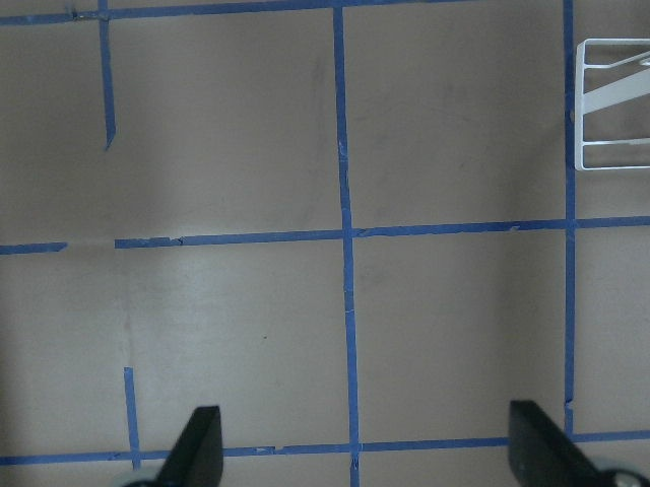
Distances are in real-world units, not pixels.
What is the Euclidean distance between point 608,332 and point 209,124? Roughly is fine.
Looks like 0.48m.
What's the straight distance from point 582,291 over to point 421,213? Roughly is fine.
They're about 0.19m apart.
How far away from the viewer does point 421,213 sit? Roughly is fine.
About 0.50m.
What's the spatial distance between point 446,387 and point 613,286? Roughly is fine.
Best guess: 0.21m.
